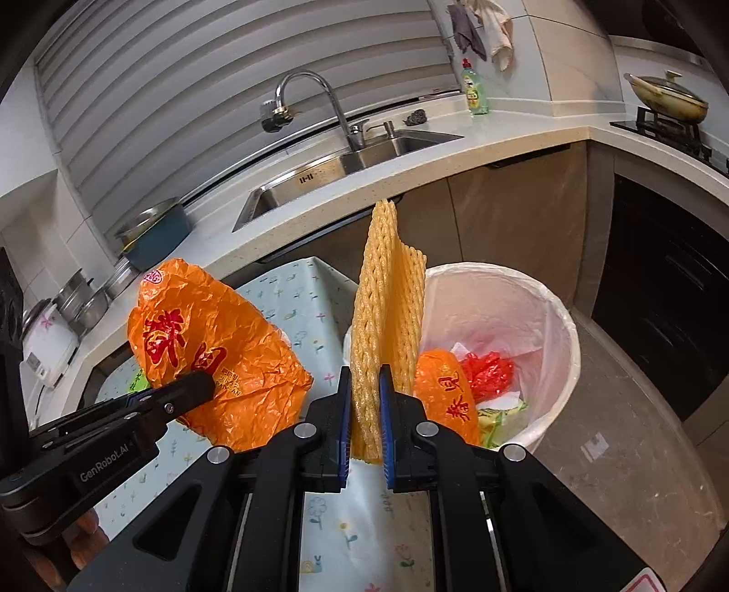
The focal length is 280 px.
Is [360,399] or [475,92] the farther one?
[475,92]

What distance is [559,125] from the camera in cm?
49.1

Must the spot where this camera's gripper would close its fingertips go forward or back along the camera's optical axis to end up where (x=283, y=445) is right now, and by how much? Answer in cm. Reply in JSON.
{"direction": "back", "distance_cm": 5.9}

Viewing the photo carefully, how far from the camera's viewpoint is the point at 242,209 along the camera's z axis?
700mm

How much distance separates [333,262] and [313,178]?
0.490m

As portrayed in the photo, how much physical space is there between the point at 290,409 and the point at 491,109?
1.148 metres

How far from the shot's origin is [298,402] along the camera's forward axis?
163 millimetres

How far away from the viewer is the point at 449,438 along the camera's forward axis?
0.074 meters

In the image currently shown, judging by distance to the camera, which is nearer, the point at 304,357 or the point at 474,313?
the point at 304,357

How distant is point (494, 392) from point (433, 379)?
0.351 feet

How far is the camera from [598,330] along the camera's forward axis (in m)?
0.822

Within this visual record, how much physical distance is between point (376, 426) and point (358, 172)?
1.773 feet

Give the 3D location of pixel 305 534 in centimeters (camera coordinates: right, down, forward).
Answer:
(-4.5, 17.1, 15.6)

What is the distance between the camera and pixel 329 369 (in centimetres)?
27.4

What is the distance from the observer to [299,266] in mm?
466

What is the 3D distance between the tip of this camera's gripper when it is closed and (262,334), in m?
0.079

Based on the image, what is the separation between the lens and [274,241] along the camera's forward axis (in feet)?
1.566

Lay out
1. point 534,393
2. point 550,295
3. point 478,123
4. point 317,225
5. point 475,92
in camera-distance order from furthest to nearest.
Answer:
point 475,92 > point 478,123 > point 317,225 > point 534,393 > point 550,295

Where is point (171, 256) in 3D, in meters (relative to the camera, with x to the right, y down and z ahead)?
(-0.580, -0.148, 0.689)

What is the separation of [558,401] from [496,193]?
50.8 cm

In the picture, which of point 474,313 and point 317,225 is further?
point 317,225

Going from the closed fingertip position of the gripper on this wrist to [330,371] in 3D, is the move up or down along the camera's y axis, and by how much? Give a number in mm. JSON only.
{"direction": "down", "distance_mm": 28}

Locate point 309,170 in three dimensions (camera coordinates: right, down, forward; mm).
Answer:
(-192, -458, 861)

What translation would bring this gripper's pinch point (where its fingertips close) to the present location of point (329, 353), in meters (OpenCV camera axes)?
(-0.040, 0.013, 0.162)

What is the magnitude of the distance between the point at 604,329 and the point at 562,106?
0.803 metres

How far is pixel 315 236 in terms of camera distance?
49.5 centimetres

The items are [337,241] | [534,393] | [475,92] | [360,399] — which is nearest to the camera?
[360,399]
